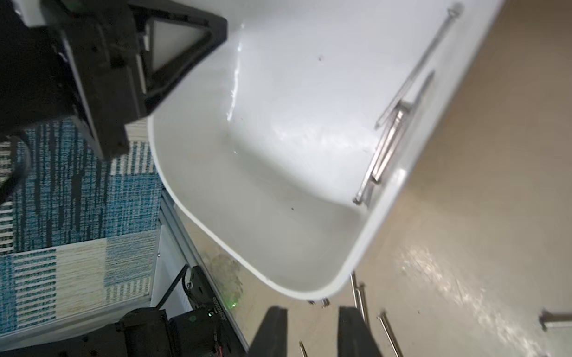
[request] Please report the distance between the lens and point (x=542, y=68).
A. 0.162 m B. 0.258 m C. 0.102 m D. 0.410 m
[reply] A
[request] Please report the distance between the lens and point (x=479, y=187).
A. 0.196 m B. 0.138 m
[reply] A
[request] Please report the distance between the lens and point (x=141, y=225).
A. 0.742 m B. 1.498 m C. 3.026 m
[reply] A
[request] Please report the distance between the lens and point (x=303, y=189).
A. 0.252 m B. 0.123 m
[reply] A
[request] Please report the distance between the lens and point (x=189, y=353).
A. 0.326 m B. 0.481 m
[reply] B
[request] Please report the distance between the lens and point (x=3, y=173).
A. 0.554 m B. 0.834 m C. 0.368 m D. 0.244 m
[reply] A
